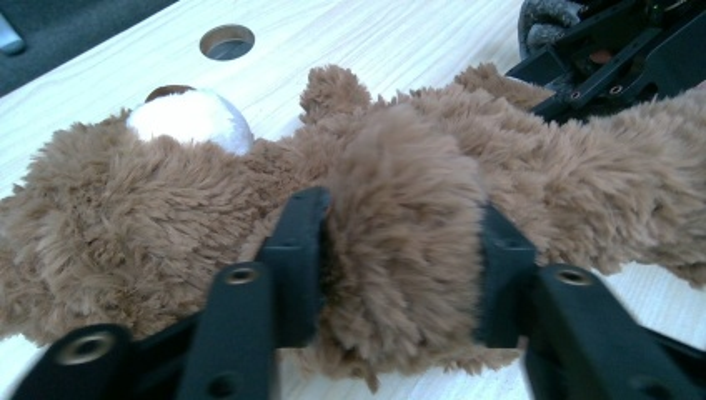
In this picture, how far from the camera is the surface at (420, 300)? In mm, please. 85
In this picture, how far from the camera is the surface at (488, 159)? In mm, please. 125
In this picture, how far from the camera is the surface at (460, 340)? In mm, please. 84
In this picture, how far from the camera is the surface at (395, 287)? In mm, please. 87
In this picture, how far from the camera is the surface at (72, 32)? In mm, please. 1292
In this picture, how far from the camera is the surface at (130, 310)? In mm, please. 105
